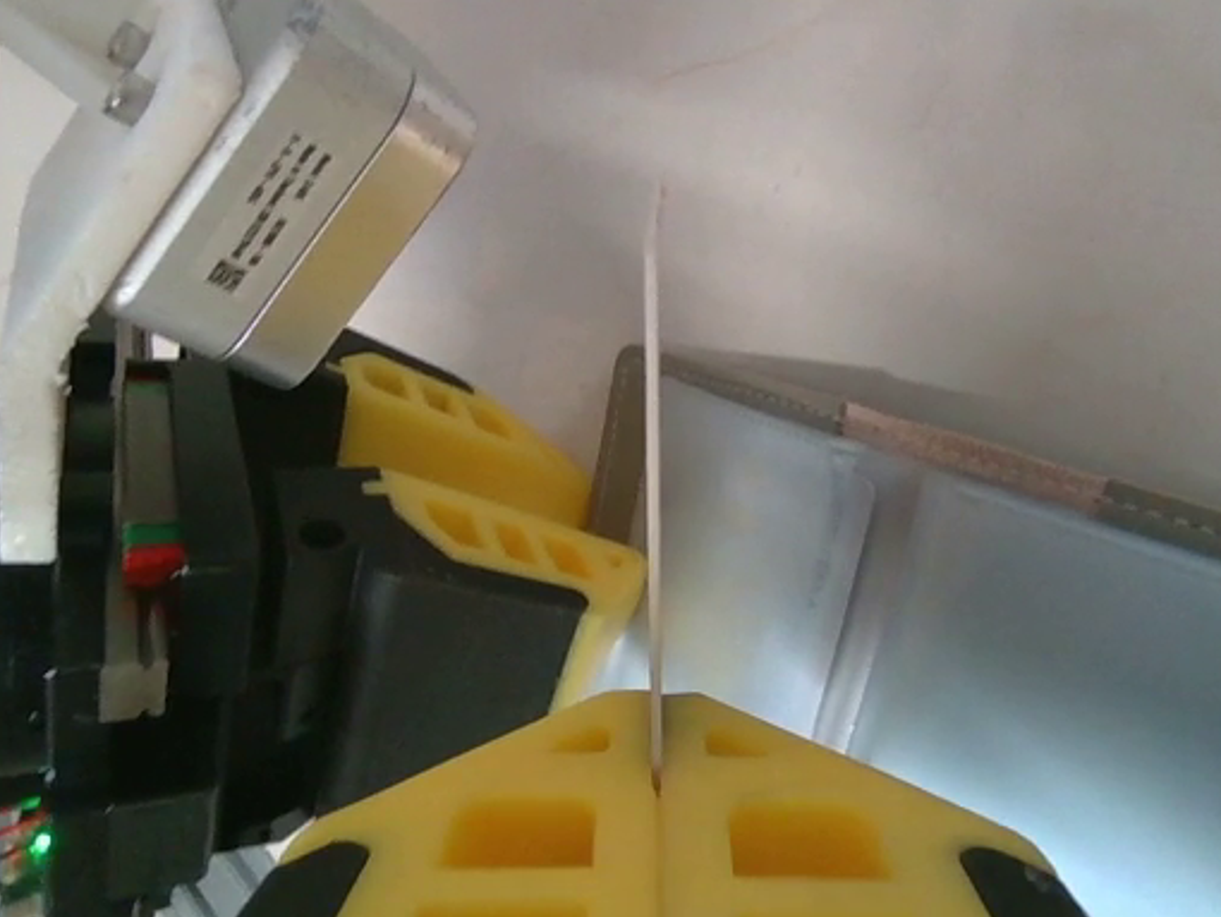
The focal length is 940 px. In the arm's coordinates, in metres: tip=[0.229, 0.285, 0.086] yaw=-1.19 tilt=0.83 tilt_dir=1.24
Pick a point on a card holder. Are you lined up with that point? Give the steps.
Card holder: pixel (1037, 645)
Where the gripper would land if it went straight down: (953, 629)
Offset right in the image ≈ 0.013 m
Offset up in the image ≈ -0.001 m
Image right, in the arm's axes = (cos(yaw), sin(yaw)) = (cos(-1.19), sin(-1.19)) = (0.372, -0.928)
Image up, in the arm's axes = (-sin(yaw), cos(yaw)) = (0.928, 0.372)
Move = offset right × image right + offset up × image up = 0.013 × (0.372, -0.928) + (-0.001) × (0.928, 0.372) = (0.004, -0.012) m
New position = tip + move = (0.229, 0.285) + (0.004, -0.012) = (0.233, 0.273) m
Distance to move = √(0.004² + (-0.012)²) = 0.013 m
Lined up (within 0.02 m)? 0.013 < 0.02, so yes
